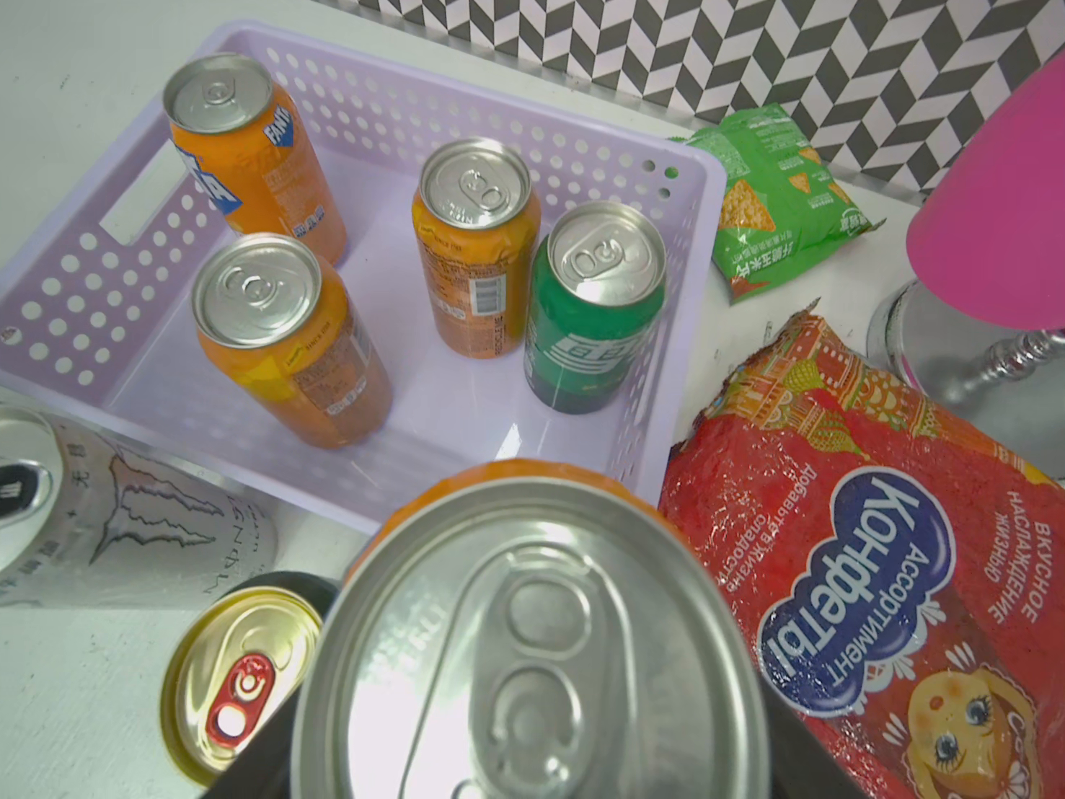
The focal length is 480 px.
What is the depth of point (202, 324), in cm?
20.2
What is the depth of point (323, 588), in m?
0.178
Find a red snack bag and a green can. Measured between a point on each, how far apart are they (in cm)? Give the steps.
Red snack bag: pixel (936, 593), depth ~ 23.5 cm
Green can: pixel (600, 259), depth ~ 21.9 cm
Gap in the image plane ~ 22.2 cm
Depth gap = 23.5 - 21.9 = 1.6 cm
Straight-line distance = sqrt(gap in the image plane**2 + depth gap**2) = sqrt(22.2**2 + 1.6**2) = 22.3 cm
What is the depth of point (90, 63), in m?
0.413
